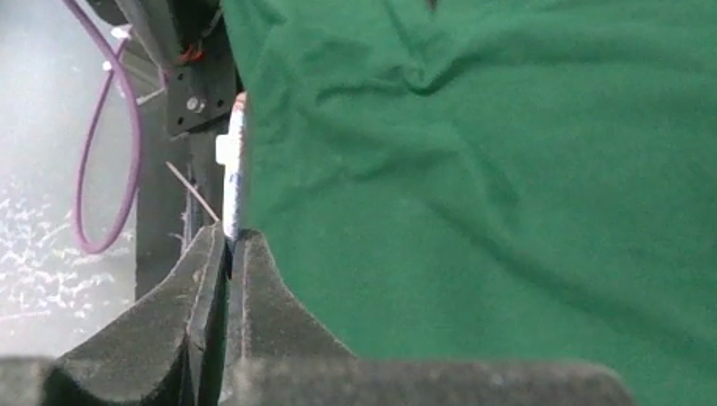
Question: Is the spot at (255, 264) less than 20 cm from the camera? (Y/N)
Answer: Y

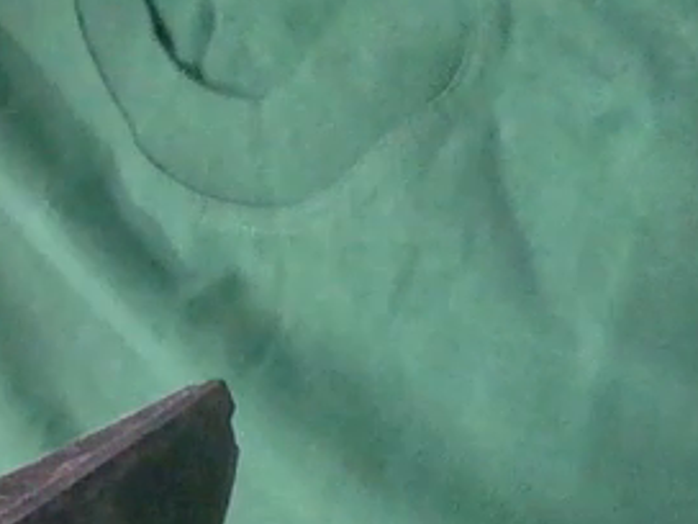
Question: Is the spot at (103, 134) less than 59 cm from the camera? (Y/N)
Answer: Y

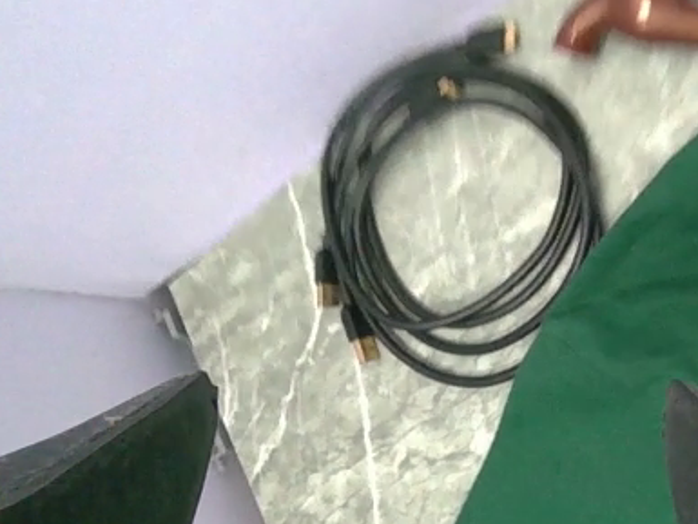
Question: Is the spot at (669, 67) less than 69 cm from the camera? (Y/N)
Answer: Y

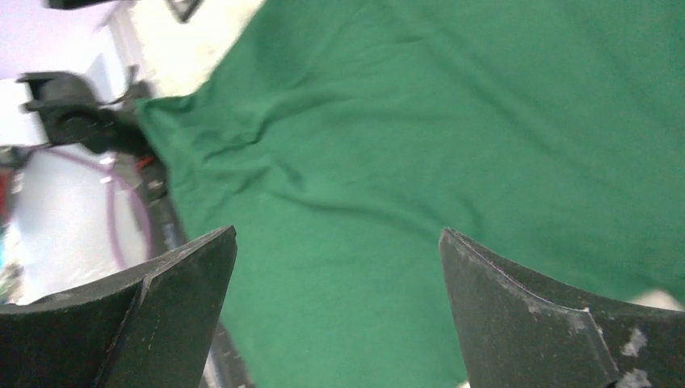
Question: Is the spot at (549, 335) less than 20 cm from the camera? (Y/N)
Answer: Y

